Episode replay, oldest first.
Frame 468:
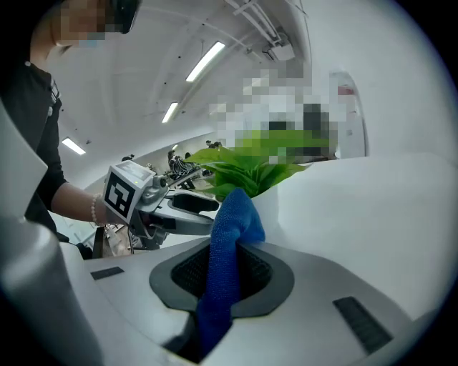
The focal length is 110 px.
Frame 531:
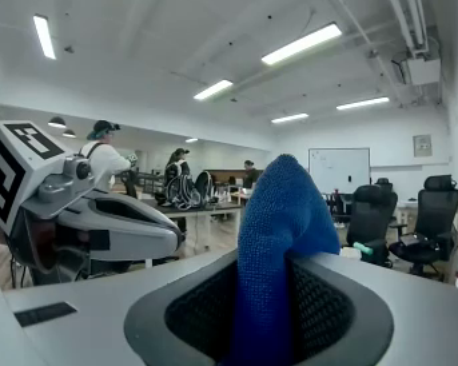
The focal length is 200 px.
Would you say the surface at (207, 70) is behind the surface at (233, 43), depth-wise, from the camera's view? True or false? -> True.
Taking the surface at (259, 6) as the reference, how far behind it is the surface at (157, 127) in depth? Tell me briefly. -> 3.02 meters more distance.
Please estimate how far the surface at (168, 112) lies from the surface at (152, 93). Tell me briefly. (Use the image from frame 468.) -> Around 0.88 meters, point to point.
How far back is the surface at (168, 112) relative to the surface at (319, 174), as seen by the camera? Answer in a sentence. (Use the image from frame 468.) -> It's 2.69 meters farther away.
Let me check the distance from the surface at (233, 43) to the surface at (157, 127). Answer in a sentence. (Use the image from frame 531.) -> It's about 3.07 meters.
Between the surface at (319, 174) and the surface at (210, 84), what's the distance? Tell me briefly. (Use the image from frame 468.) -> Around 4.75 meters.
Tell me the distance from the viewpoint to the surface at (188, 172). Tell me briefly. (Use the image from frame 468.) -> Close to 2.07 meters.
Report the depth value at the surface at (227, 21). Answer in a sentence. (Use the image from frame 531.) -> The depth is 2.76 meters.
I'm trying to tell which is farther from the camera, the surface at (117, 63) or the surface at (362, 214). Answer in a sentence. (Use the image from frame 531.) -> That would be the surface at (117, 63).
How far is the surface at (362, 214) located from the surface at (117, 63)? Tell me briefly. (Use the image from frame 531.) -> About 5.89 meters apart.
